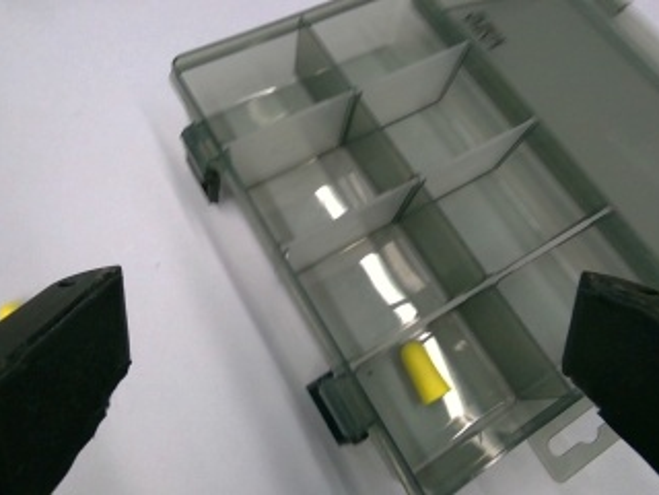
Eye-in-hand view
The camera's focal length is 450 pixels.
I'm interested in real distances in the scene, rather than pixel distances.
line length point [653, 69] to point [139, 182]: 29.6 cm.
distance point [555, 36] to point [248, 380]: 26.2 cm.
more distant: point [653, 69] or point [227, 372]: Point [653, 69].
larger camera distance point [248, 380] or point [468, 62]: Point [468, 62].
